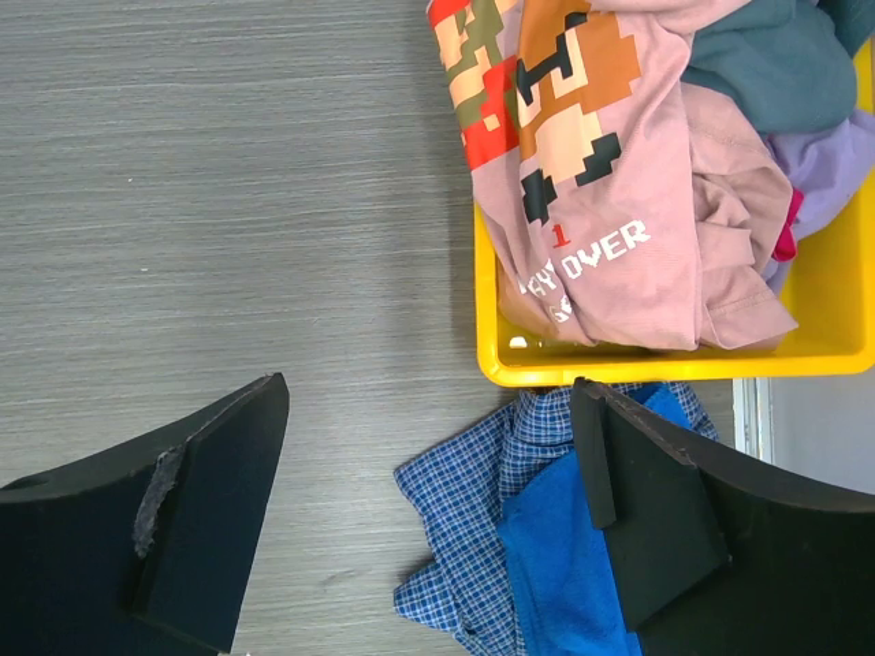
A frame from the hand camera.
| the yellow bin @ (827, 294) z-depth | 14 inches |
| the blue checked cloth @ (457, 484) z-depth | 14 inches |
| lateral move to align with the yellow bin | right: 10 inches |
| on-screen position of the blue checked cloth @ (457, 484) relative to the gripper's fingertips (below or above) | below |
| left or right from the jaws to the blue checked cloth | right |
